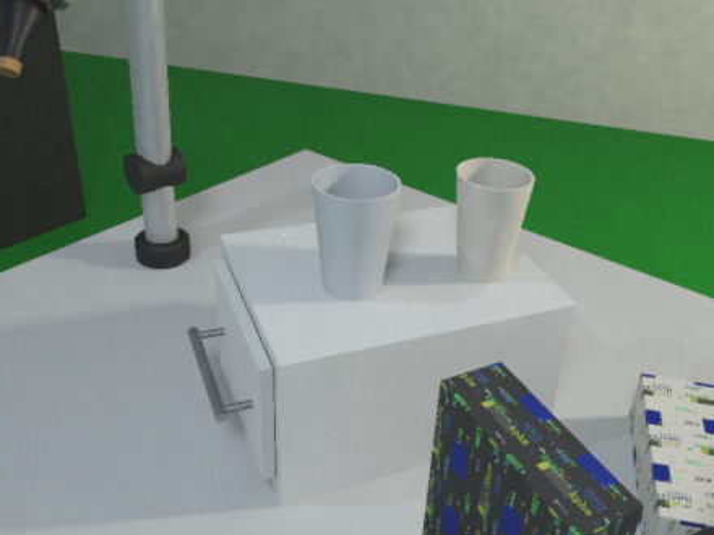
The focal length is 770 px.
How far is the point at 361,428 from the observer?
734 millimetres

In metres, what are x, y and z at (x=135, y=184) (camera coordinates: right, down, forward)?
(-0.283, -0.109, 1.050)

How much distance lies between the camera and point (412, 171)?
294.0 cm

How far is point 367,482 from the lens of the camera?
775 mm

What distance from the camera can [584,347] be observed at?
38.38 inches

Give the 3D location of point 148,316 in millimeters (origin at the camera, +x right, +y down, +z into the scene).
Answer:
(-256, 62, 1009)

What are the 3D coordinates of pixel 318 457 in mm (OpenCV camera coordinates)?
(-33, 179, 734)

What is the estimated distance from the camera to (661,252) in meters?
2.471

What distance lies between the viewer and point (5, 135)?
7.252 feet

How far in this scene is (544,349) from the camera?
2.529 feet

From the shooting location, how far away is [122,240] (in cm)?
116.9

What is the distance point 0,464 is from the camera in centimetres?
79.4
